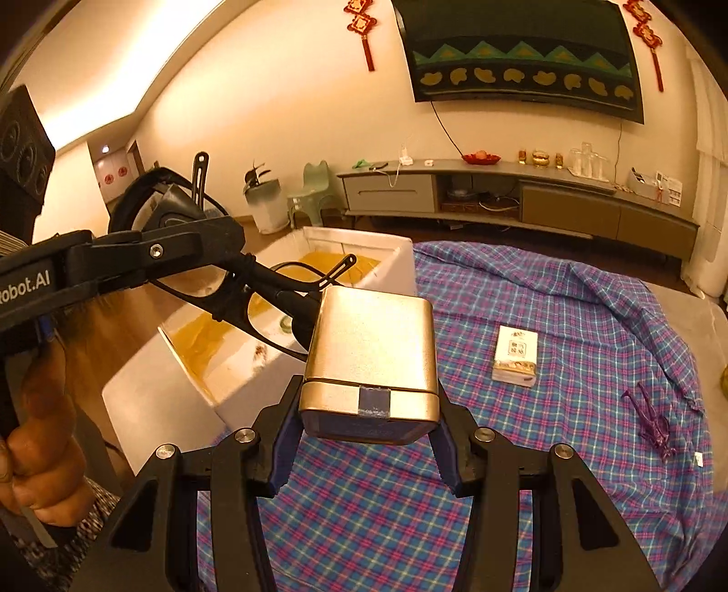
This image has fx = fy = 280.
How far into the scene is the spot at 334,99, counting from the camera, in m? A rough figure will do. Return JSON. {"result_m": 1.58}
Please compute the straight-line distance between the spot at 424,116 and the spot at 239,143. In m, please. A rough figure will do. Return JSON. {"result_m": 1.81}
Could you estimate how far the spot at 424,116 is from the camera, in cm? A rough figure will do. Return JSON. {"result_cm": 142}
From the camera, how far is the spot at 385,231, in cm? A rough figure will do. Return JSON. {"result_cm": 186}
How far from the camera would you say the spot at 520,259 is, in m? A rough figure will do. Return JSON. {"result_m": 0.46}
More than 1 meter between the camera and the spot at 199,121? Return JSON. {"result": true}
